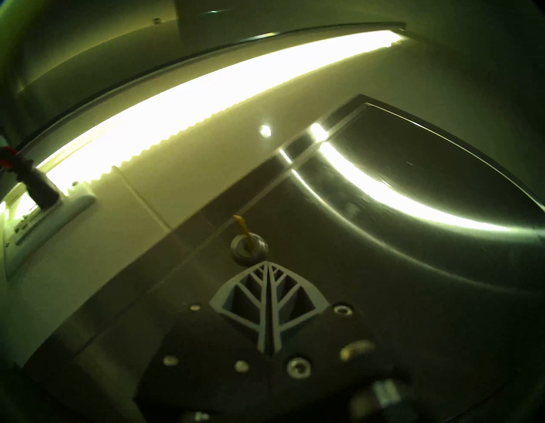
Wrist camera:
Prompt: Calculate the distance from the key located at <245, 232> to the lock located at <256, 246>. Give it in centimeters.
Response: 1.4 cm.

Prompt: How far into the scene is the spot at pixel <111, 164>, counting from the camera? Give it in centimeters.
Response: 19.7 cm.

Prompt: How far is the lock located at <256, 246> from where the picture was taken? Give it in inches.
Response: 5.2 in.

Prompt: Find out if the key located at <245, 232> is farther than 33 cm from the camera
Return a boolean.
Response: False

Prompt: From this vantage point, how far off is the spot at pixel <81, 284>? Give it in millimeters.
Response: 121 mm.

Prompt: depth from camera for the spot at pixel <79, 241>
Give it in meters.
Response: 0.142 m.

